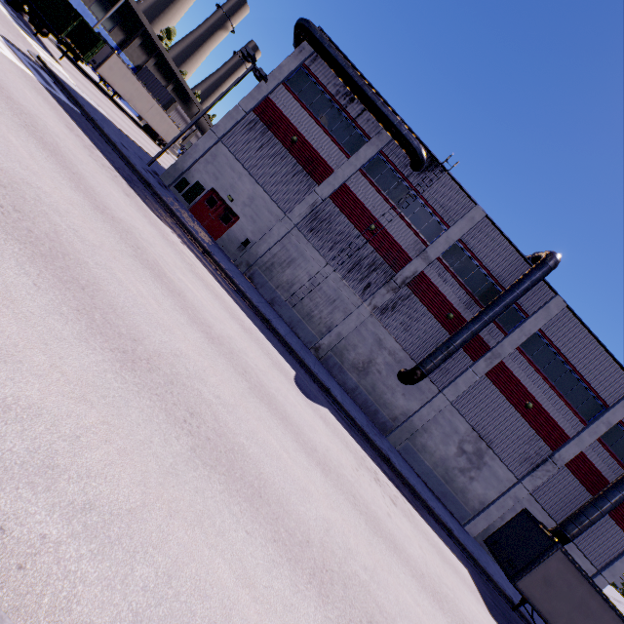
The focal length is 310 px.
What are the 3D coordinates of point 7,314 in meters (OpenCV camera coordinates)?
(-3.94, 0.03, 4.04)

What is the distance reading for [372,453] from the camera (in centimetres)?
1582

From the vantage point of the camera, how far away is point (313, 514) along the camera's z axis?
6.75 metres

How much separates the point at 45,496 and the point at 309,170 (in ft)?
72.1

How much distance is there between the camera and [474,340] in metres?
21.2

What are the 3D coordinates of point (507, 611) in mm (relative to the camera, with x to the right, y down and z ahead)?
(9506, 14579, 15172)

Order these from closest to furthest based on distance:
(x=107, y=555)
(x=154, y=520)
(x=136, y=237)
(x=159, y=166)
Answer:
(x=107, y=555), (x=154, y=520), (x=136, y=237), (x=159, y=166)

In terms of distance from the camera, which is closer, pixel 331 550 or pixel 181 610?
pixel 181 610

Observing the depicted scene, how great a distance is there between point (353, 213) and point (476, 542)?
77.9ft

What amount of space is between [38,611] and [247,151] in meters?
23.6

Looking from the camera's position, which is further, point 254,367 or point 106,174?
point 106,174

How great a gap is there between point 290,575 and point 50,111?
56.9 feet

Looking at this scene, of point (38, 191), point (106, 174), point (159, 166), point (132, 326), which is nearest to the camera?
point (132, 326)

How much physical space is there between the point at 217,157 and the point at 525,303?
2329cm

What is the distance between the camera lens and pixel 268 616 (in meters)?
4.00

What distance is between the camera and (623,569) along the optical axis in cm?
2080

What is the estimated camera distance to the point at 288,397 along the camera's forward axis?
11.1 meters

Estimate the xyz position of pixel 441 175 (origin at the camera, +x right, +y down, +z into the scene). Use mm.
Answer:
(8728, -9189, 21078)

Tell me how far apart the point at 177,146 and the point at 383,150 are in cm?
4719

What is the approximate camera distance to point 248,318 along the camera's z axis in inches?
579

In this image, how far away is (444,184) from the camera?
2109cm

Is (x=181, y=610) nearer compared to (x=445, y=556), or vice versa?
(x=181, y=610)

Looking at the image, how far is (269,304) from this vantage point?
21.5m
